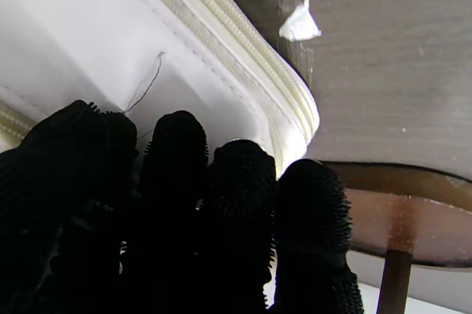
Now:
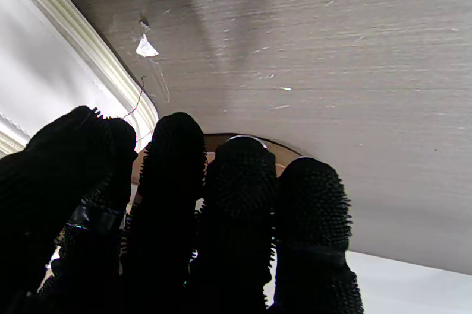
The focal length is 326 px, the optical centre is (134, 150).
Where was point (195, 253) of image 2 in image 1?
moved
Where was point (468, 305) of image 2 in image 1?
out of view
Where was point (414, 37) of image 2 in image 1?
out of view
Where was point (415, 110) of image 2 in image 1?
out of view
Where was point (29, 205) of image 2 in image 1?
on the gripper
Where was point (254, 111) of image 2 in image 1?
[461, 132]
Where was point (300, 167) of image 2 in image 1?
on the gripper
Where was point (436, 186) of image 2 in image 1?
out of view
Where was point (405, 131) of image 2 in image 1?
out of view
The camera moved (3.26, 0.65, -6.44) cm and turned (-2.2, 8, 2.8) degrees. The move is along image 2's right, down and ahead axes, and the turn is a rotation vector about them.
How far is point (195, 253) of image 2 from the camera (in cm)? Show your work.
In image 1: it moved, so can't triangulate
Depth by eye ≈ 10.3 cm
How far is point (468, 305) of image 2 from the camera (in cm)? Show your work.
In image 1: out of view, so can't triangulate
Depth by eye ≈ 36.1 cm
